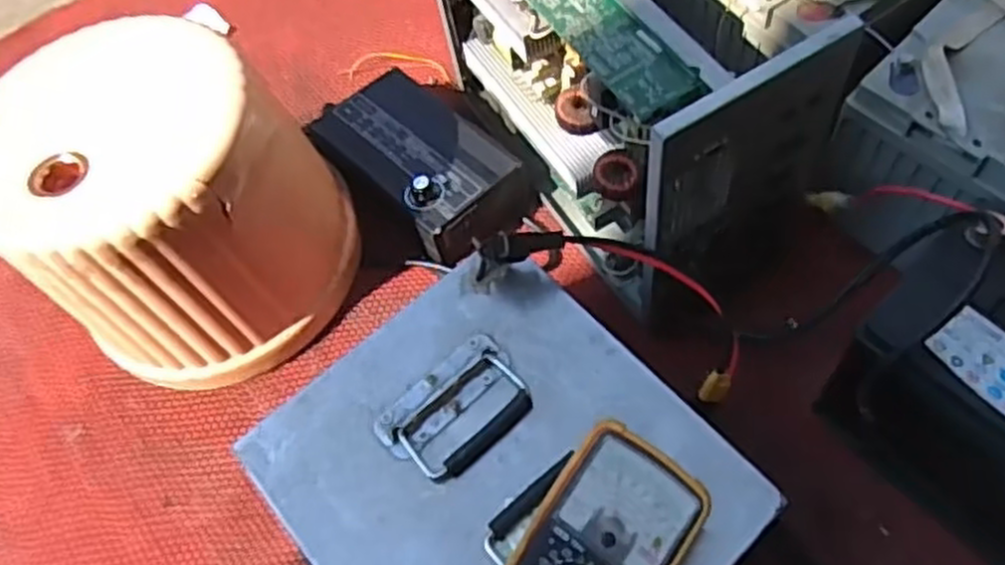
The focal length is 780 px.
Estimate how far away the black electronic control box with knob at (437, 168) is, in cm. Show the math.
Edges: (361, 88), (507, 232)
Real span ≈ 23.1 cm
Span in the image = √((507 - 361)² + (232 - 88)²) = 205 px
Distance from the camera = focal length × real span / span in the image = 780 × 23.1 / 205 = 87.9 cm
